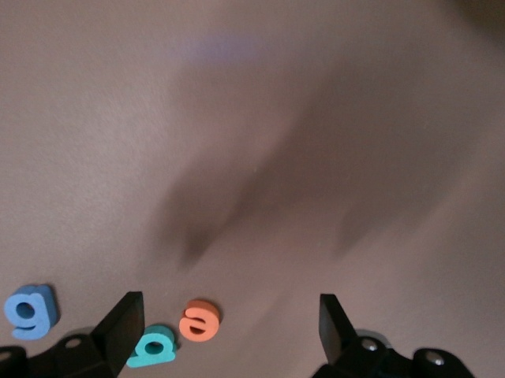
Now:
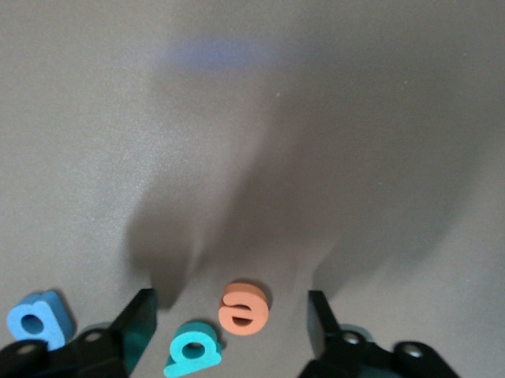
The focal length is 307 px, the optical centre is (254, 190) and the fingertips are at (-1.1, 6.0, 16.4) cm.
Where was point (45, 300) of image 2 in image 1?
[40, 292]
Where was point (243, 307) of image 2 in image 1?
[199, 320]
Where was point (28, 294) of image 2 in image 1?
[26, 285]
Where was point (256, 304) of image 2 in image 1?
[209, 318]
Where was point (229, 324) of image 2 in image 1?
[186, 331]
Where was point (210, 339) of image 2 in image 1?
[169, 341]
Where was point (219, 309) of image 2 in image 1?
[181, 319]
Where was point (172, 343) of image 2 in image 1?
[138, 340]
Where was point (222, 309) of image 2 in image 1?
[183, 320]
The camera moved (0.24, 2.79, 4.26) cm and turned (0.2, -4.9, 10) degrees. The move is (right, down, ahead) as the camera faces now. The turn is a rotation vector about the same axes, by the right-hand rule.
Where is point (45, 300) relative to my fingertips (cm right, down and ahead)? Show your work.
In image 1: (40, 292)
Lens distortion: small
Without the rotation = (40, 292) rotated by (-0.2, 4.9, -10) degrees = (96, 320)
Shift in x = 96 - 45 = 51 px
Pixels from centre = 96 - 254 = -158 px
Depth = (focal length * move right - pixels from centre * move ahead) / shift = (307 * 0.24 - (-158) * 4.26) / 51 = (73.68 - (-673.08)) / 51 = 746.76 / 51 = 14.6 cm
Right of the camera: about -10.1 cm
Down from the camera: about 5.3 cm
From the fingertips = (right, down, depth) - fingertips = (-10.1, 5.3, 14.6) - (-1.1, 6.0, 16.4) = (-9.0, -0.7, -1.8) cm
Would closing now pinch that exact spot? no
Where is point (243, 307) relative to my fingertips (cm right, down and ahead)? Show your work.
In image 1: (199, 320)
Lens distortion: small
Without the rotation = (199, 320) rotated by (-0.2, 4.9, -10) degrees = (249, 325)
Shift in y = 325 - 307 = 18 px
Pixels from centre = 325 - 190 = 135 px
Depth = (focal length * move down - pixels from centre * move ahead) / shift = (307 * 2.79 - 135 * 4.26) / 18 = (856.53 - 575.1) / 18 = 281.43 / 18 = 15.6 cm
Right of the camera = (x - centre x) * depth / focal length = (243 - 254) * 15.6 / 307 = -0.6 cm
Down from the camera = (y - centre y) * depth / focal length = (307 - 190) * 15.6 / 307 = 5.9 cm
From the fingertips = (right, down, depth) - fingertips = (-0.6, 5.9, 15.6) - (-1.1, 6.0, 16.4) = (0.5, -0.1, -0.8) cm
Would closing now pinch that exact spot? yes
